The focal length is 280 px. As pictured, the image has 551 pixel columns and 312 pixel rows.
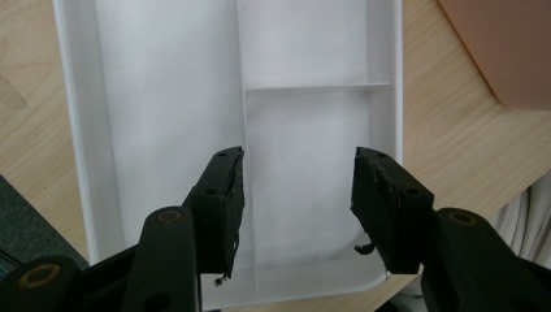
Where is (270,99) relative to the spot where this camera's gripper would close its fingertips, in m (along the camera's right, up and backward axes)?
(-0.012, 0.039, -0.046)

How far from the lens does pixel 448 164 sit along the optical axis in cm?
17.7

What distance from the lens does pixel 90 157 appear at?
0.431 feet

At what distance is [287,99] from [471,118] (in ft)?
0.38

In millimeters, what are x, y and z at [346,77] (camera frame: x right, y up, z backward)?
(41, 46, -163)

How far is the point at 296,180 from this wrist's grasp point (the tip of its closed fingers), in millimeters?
53

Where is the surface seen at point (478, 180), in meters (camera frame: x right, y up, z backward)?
(0.131, -0.015, -0.181)

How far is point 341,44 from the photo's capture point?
16.0cm

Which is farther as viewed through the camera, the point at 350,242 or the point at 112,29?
the point at 350,242

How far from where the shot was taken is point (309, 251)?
172 mm

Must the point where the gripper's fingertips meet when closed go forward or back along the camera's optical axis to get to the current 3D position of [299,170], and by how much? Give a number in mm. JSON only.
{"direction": "forward", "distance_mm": 52}

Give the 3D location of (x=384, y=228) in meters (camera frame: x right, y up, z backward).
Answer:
(0.031, -0.021, -0.081)

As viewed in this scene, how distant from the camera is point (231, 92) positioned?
6.16 inches

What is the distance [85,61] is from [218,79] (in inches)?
2.48

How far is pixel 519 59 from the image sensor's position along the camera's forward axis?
0.460 ft

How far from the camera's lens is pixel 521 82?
0.15m

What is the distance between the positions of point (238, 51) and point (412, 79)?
0.10m

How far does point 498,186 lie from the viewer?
183mm

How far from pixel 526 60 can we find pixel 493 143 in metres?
0.06

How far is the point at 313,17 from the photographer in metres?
0.16

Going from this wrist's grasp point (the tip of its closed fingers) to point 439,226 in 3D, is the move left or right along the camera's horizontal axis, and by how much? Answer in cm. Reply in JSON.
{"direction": "right", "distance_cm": 3.0}

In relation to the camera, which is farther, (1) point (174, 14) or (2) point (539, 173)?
(2) point (539, 173)

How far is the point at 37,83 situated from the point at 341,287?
0.19 m

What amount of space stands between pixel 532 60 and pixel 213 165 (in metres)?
0.16

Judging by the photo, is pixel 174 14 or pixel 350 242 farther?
pixel 350 242
